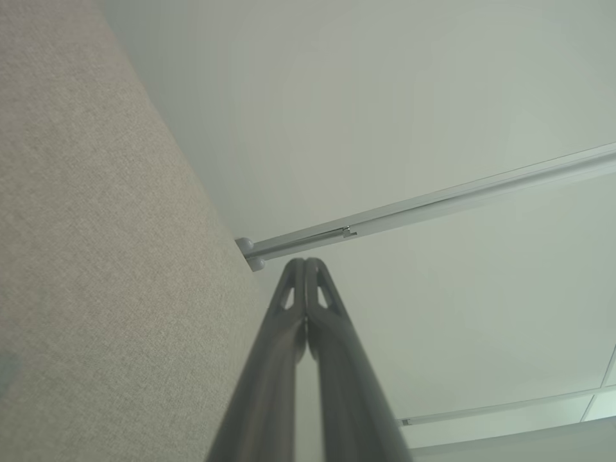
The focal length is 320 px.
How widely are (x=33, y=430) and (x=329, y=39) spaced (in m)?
0.588

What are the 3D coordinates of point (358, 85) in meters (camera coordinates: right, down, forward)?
(0.090, -0.261, 0.560)

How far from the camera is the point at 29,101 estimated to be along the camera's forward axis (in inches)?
6.21

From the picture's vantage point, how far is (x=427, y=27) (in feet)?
1.615

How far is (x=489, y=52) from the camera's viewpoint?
0.508 m

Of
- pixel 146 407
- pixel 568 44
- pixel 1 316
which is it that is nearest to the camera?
pixel 1 316

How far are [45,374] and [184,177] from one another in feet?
0.624

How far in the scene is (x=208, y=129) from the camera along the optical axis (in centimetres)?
63.2

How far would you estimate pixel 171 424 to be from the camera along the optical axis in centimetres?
19.5

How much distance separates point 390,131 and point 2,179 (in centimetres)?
57.4

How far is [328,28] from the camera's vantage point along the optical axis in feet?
1.686

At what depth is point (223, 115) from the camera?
61.0cm

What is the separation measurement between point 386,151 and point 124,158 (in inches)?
19.92

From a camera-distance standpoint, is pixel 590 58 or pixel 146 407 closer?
pixel 146 407

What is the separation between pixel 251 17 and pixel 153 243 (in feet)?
1.525

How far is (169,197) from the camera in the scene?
0.838 ft

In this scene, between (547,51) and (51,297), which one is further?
(547,51)

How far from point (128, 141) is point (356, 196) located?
515mm

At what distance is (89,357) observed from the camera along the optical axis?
0.156 m

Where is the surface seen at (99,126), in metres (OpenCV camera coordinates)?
(-0.136, -0.068, 0.202)

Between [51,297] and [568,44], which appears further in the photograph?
[568,44]

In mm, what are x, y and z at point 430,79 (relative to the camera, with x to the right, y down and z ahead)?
(212, -263, 537)

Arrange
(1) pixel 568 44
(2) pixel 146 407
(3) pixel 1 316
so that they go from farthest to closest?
1. (1) pixel 568 44
2. (2) pixel 146 407
3. (3) pixel 1 316
